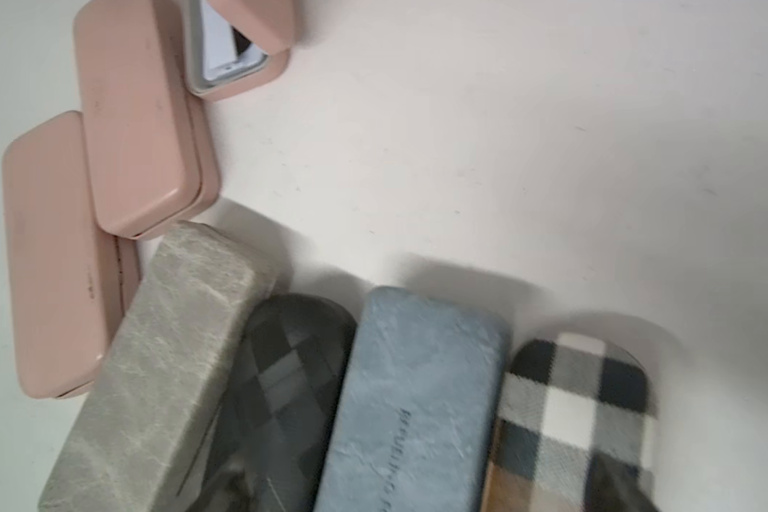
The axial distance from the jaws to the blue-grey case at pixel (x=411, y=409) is 87 mm.
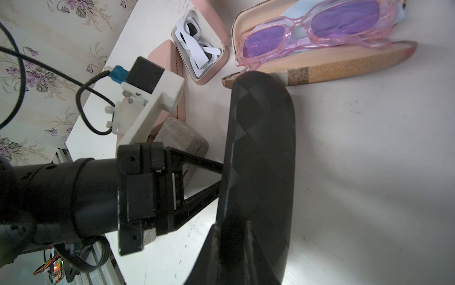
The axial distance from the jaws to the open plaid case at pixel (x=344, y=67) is 83 mm.
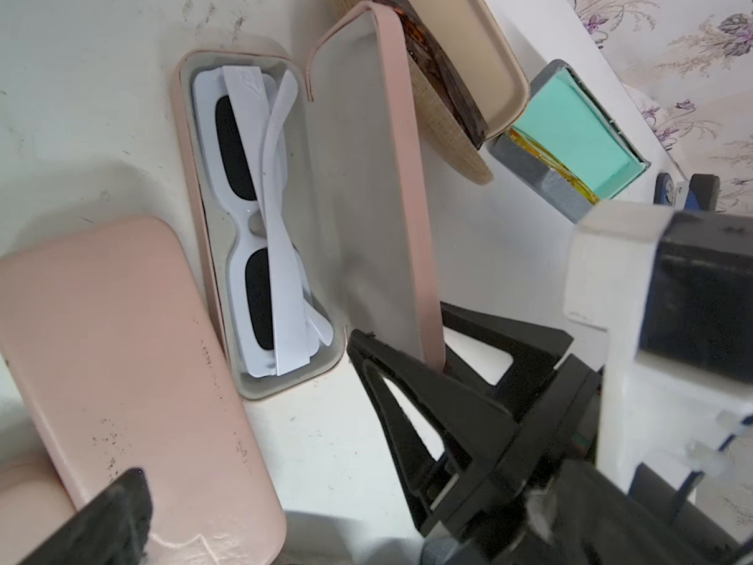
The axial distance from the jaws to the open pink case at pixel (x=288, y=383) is 110 mm.
